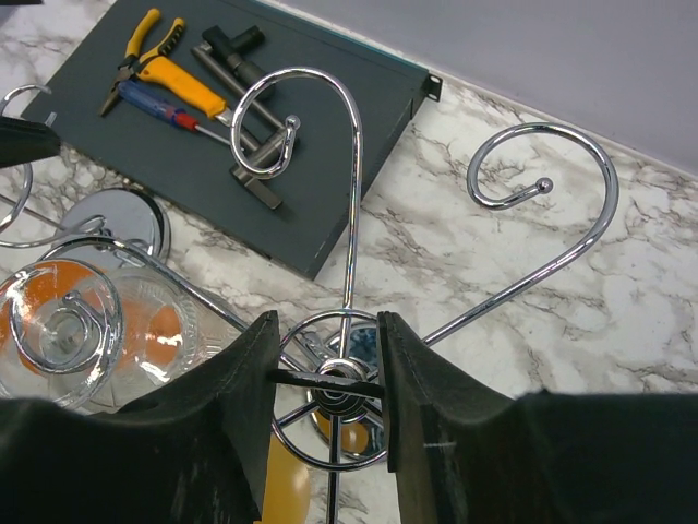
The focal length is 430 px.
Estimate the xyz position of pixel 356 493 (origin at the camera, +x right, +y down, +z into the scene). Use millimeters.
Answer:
(4, 234, 435)

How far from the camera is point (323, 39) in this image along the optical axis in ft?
1.766

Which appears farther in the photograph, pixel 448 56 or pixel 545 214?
pixel 448 56

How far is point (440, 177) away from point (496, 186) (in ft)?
0.224

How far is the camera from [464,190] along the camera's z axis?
0.515 metres

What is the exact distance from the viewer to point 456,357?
46.3 cm

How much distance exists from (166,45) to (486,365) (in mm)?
555

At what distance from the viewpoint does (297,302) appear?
49.5cm

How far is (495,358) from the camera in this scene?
1.507ft

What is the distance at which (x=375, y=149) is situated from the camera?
491mm

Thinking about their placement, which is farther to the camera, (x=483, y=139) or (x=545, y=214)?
(x=483, y=139)

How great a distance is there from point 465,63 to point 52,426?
0.595 metres

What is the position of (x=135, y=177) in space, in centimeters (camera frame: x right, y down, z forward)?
(-26.0, -10.5, 50.9)

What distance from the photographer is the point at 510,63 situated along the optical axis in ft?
1.650

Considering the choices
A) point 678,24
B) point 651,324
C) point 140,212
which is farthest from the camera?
point 140,212

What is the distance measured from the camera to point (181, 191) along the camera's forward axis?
497 millimetres

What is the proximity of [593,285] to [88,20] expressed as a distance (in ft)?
2.604

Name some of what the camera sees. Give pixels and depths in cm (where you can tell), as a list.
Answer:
- rack (357, 166)
- dark tray (326, 131): 50.2 cm
